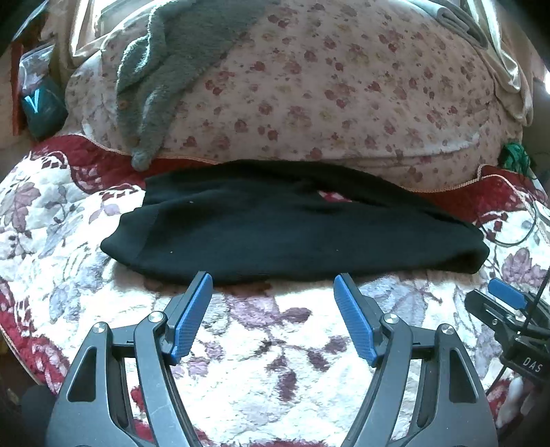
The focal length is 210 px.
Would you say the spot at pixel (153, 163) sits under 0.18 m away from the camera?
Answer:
Nope.
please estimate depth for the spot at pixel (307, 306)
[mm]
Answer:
183 mm.
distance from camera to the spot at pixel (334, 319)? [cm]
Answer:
17.3 cm.
